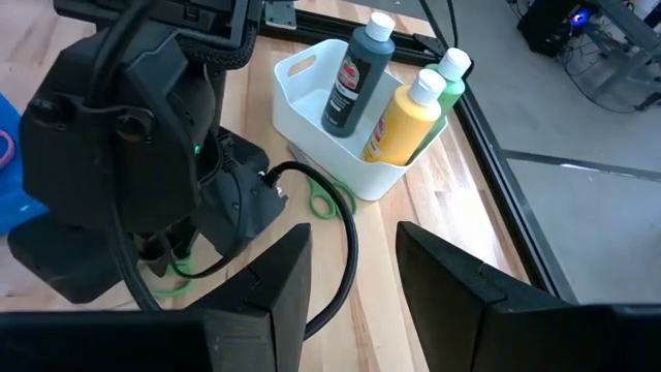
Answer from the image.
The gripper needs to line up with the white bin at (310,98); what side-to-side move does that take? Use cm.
That's 3.8 centimeters left.
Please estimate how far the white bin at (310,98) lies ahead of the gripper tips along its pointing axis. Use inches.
That'd be 15.9 inches.
